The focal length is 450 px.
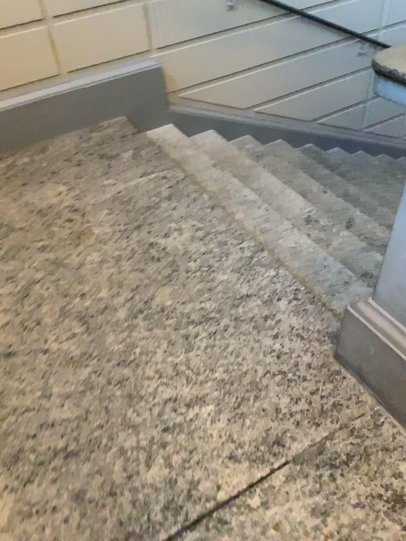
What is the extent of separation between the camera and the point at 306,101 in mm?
3768

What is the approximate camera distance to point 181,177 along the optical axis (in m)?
2.44

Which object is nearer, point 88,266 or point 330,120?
point 88,266

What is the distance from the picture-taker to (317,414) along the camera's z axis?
140 centimetres

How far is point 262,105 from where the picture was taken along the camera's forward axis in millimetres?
3564

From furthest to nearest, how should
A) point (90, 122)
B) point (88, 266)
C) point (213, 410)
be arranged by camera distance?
1. point (90, 122)
2. point (88, 266)
3. point (213, 410)

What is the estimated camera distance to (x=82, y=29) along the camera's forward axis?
262cm

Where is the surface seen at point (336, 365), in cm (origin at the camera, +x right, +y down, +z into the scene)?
(45, 34, 151)

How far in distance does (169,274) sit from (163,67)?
1.73 meters

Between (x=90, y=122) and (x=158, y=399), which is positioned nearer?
(x=158, y=399)

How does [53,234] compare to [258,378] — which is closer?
[258,378]

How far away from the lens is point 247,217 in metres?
2.33

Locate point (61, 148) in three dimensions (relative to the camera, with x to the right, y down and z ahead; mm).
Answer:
(-859, -713, 2750)

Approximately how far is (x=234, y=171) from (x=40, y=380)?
5.91ft

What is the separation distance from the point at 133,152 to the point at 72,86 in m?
0.56

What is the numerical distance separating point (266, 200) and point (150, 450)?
1650 millimetres

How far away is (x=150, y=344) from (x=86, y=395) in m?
0.28

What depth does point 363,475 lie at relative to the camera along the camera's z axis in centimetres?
126

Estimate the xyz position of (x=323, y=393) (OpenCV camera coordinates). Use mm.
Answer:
(389, 411, 1443)

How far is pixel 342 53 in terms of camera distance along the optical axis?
3.66 m

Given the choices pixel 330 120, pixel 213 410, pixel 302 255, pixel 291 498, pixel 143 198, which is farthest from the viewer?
pixel 330 120

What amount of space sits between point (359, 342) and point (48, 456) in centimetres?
101

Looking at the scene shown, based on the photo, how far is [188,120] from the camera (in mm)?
3279
